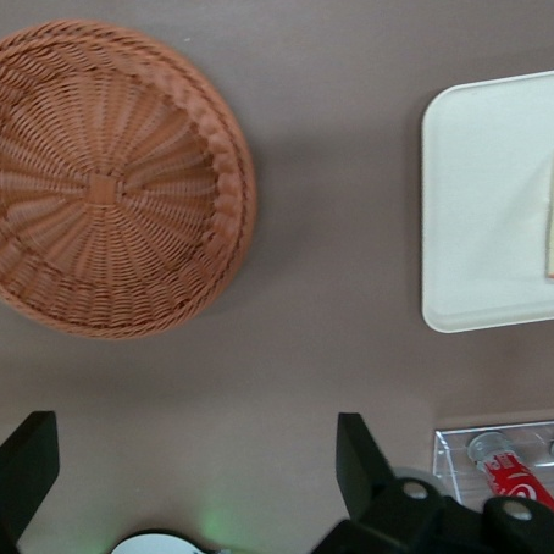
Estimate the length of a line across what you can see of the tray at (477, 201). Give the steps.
Real span ≈ 26.6 cm
Opposite edges: (522, 76), (522, 322)
Span in the image = 322 − 76 = 246 px
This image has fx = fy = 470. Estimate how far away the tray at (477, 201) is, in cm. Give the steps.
Depth = focal length × real span ÷ span in the image = 470 × 26.6 ÷ 246 = 50.8 cm
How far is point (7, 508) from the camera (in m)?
0.116
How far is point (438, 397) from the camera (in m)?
0.584
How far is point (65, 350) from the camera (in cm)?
55.8
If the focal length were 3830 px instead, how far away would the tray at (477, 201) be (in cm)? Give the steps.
Depth = focal length × real span ÷ span in the image = 3830 × 26.6 ÷ 246 = 414.1 cm
